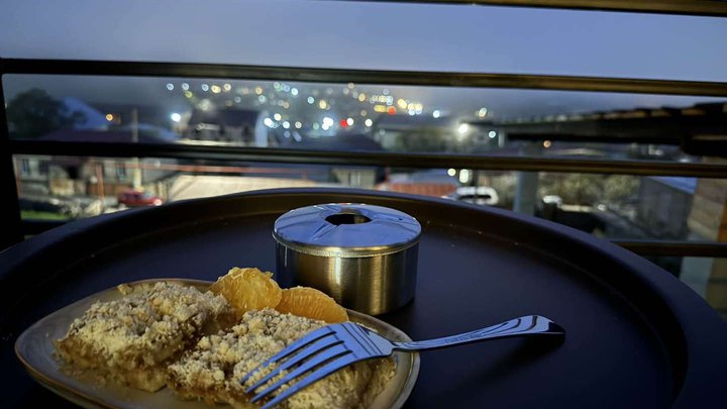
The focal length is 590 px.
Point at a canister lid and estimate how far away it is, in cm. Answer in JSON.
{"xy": [346, 230], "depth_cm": 37.0}
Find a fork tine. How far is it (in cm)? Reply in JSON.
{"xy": [304, 370], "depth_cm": 25.7}
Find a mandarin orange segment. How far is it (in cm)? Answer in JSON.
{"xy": [311, 305], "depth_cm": 32.8}
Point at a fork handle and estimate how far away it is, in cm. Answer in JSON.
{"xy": [491, 333], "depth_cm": 32.4}
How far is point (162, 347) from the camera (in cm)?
28.1
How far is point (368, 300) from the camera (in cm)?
36.2
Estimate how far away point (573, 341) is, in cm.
34.7
